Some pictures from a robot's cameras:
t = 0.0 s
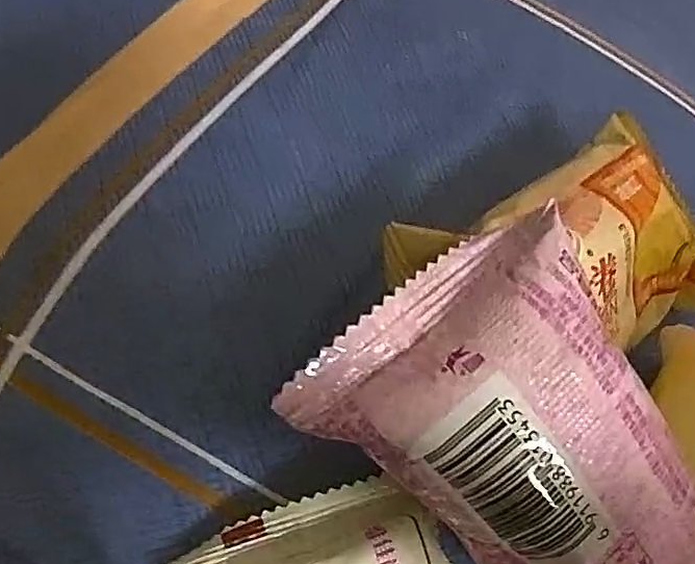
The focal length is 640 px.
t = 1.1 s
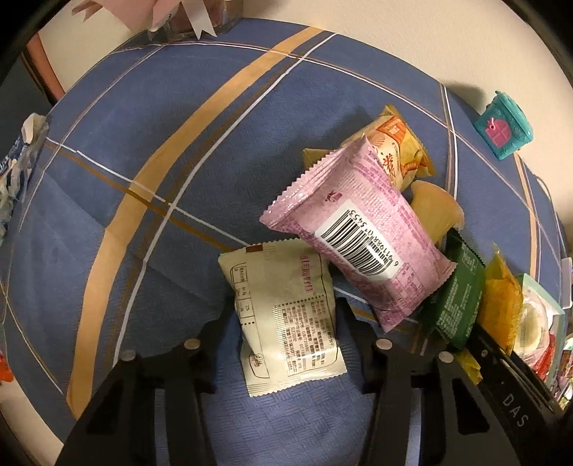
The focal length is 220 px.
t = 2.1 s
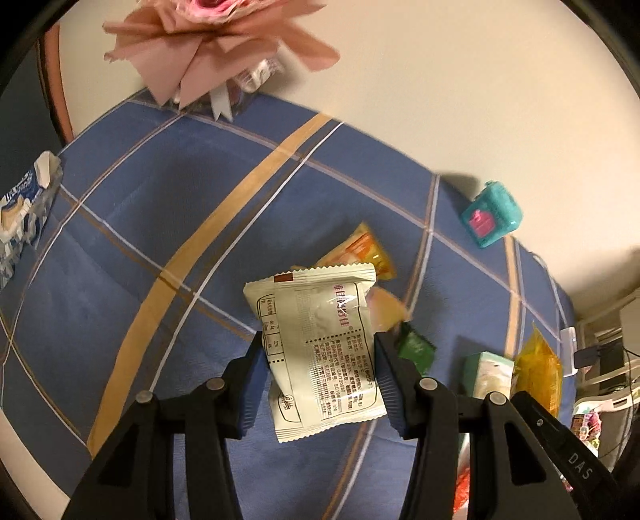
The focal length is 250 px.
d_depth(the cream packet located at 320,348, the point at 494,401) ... 1.8 in
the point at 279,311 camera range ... 4.2 in
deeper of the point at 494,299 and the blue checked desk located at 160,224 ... The point at 494,299
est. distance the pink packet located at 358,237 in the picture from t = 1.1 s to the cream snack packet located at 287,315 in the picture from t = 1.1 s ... 2.0 in
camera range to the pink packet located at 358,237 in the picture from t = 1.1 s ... 3.4 in
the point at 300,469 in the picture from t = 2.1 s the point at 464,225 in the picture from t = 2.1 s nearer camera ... The point at 300,469 in the picture from t = 2.1 s
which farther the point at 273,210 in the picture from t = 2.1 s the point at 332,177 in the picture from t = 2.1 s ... The point at 332,177 in the picture from t = 2.1 s
